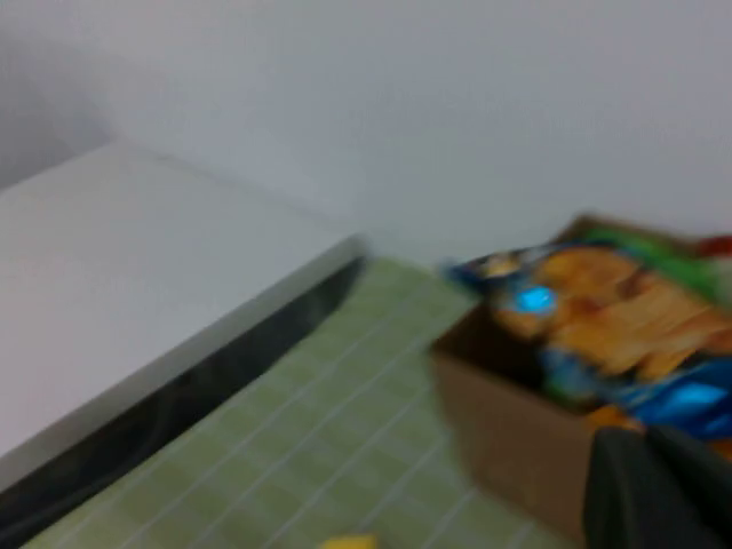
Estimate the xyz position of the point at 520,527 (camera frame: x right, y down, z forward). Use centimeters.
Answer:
(11.3, 17.2, 50.5)

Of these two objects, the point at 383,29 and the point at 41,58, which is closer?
the point at 383,29

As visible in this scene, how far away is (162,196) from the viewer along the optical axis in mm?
1030

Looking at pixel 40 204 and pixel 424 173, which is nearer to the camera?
pixel 424 173

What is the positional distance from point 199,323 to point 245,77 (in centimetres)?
27.9

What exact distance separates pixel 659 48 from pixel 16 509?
26.81 inches

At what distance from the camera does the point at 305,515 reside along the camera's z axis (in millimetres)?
547

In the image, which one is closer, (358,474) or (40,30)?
(358,474)

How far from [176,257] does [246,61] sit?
0.862 ft

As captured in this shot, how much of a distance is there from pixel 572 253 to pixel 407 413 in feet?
0.80

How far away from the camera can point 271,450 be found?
1.992 ft

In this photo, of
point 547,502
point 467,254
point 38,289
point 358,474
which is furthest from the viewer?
point 38,289

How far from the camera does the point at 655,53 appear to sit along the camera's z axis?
1.492 ft

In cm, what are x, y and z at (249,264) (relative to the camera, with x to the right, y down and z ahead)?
(-13.7, -3.0, 83.7)

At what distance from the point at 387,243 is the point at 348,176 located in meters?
0.09

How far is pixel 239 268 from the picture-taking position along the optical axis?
834 mm

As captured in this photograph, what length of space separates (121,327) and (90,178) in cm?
45.2

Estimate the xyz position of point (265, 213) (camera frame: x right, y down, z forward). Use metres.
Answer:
(-0.132, -0.103, 0.933)

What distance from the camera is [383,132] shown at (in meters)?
0.67

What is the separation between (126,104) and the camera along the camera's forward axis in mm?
1035

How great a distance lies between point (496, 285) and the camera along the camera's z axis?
449 mm

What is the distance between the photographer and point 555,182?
1.867 feet

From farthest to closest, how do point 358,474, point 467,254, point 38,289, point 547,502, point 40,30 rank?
point 40,30
point 38,289
point 467,254
point 358,474
point 547,502
